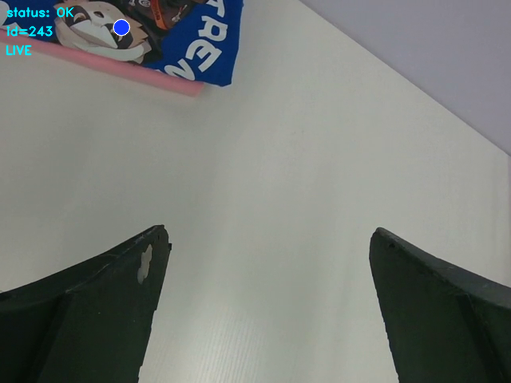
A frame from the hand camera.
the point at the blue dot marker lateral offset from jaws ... 13.5 cm to the left
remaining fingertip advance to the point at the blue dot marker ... 24.0 cm
